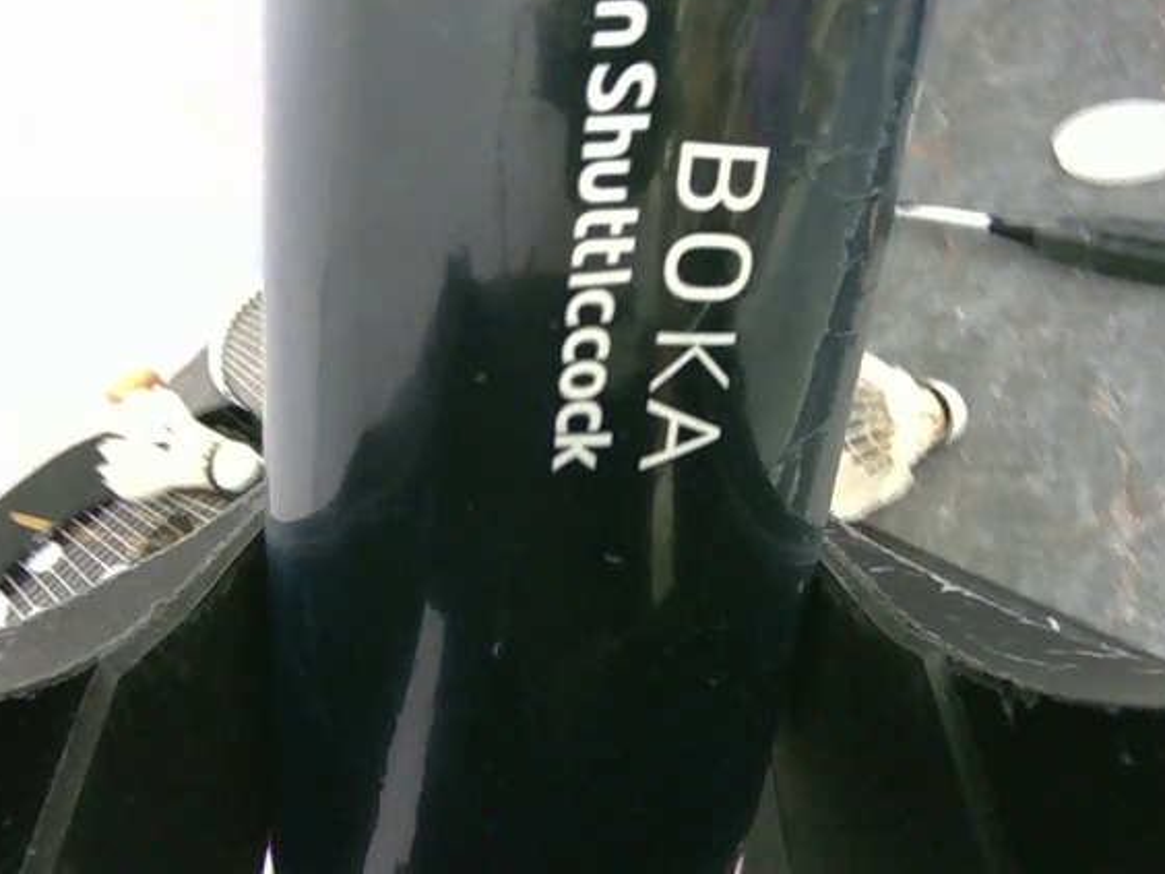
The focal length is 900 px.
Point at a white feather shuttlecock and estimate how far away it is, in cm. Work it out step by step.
Position in the image: (911, 414)
Edge pixels: (881, 508), (917, 380)
Size in the image = √((917 - 881)² + (508 - 380)²) = 133 px
Physical size ≈ 5.1 cm
Depth = focal length × physical size / size in the image = 900 × 5.1 / 133 = 34.5 cm
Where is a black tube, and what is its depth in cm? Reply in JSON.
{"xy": [552, 46], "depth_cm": 7.2}
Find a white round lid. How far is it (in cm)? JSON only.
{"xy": [1130, 141], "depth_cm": 46.8}
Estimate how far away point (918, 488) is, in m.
0.370
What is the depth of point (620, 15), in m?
0.072
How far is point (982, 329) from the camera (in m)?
0.418
